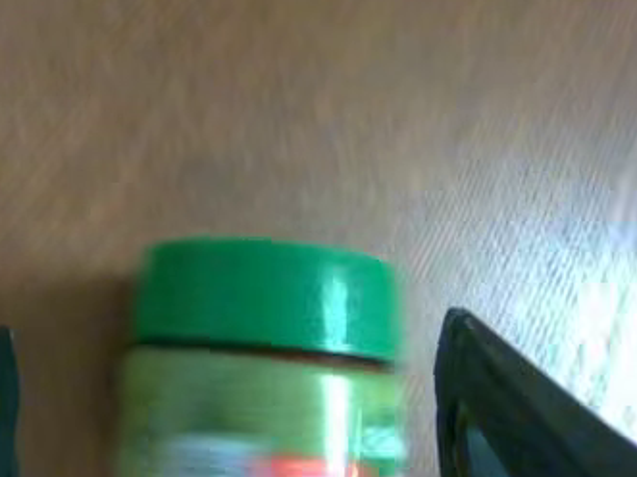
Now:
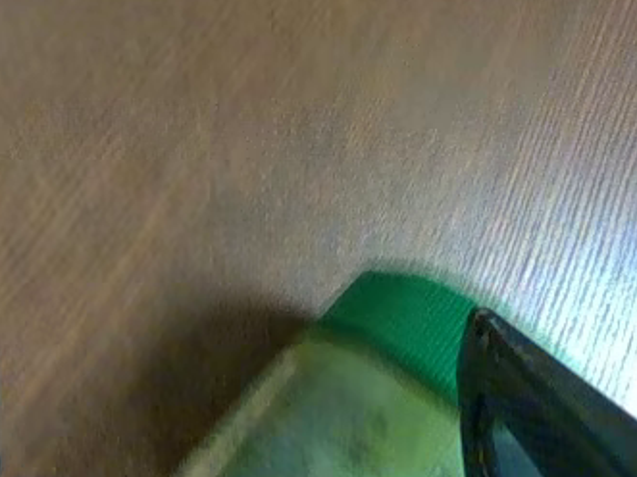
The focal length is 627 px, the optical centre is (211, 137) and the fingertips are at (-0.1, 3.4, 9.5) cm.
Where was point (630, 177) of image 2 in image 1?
[580, 141]
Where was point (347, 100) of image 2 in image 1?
[318, 65]
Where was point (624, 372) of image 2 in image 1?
[561, 322]
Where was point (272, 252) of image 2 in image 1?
[242, 205]
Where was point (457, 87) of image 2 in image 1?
[423, 54]
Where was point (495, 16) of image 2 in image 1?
out of view
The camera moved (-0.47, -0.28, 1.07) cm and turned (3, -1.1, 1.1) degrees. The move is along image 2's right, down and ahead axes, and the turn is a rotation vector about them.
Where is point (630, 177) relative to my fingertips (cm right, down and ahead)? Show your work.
In image 1: (580, 141)
Lens distortion: small
With the camera's turn undone = (580, 141) rotated by (-3, 1.1, -1.1) degrees = (597, 167)
Disparity in x = 597 - 630 = -33 px
Pixels from centre = 597 - 211 = 386 px
Depth = (focal length * move right - pixels from centre * move ahead) / disparity = (627 * (-0.47) - 386 * 1.07) / (-33) = (-294.69 - 413.02) / (-33) = -707.71 / (-33) = 21.4 cm
Right of the camera: about 14.5 cm
Down from the camera: about 1.4 cm
Offset = (right, down, depth) - fingertips = (14.5, 1.4, 21.4) - (-0.1, 3.4, 9.5) = (14.6, -2.0, 11.9) cm
Is that point where the fingertips would close? no
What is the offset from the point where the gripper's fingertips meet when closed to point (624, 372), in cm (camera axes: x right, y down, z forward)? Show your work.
In image 1: (561, 322)
Lens distortion: small
With the camera's turn undone = (561, 322) rotated by (-3, 1.1, -1.1) degrees = (587, 353)
Disparity in x = 587 - 624 = -37 px
Pixels from centre = 587 - 211 = 376 px
Depth = (focal length * move right - pixels from centre * move ahead) / disparity = (627 * (-0.47) - 376 * 1.07) / (-37) = (-294.69 - 402.32) / (-37) = -697.01 / (-37) = 18.8 cm
Right of the camera: about 12.6 cm
Down from the camera: about 7.1 cm
Offset = (right, down, depth) - fingertips = (12.6, 7.1, 18.8) - (-0.1, 3.4, 9.5) = (12.7, 3.7, 9.3) cm
Is that point where the fingertips would close? no
